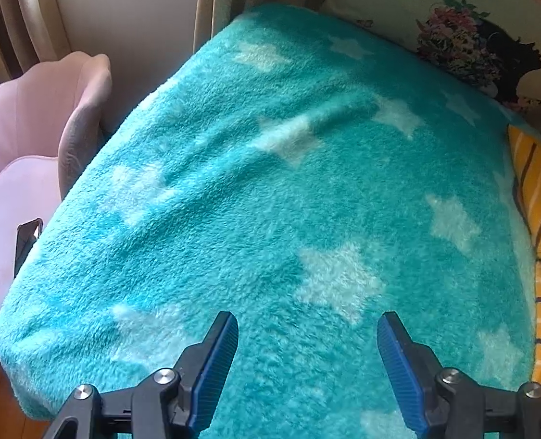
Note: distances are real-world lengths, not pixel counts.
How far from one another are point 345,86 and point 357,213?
0.14m

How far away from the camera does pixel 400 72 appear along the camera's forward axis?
289 mm

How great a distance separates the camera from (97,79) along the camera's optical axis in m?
0.47

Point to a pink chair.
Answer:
[23,168]

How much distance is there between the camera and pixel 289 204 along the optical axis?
0.20 meters

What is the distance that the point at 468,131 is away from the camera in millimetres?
262

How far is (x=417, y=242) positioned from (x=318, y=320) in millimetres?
94

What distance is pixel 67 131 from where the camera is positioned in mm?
390

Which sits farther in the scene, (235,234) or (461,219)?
(461,219)

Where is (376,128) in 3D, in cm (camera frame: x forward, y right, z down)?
(23.9, 9.0, -8.1)

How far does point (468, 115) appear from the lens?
0.906 feet

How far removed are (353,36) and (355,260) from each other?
11.59 inches

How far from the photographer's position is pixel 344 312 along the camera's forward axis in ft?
0.56

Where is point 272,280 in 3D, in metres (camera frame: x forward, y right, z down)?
(0.174, 0.001, 0.036)

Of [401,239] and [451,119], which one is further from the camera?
[451,119]

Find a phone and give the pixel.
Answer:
(26,240)

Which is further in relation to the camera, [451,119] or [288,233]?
[451,119]

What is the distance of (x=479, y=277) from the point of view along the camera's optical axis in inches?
7.37

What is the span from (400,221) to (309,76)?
0.16 m

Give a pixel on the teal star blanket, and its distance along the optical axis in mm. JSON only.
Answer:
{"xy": [293, 207], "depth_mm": 197}
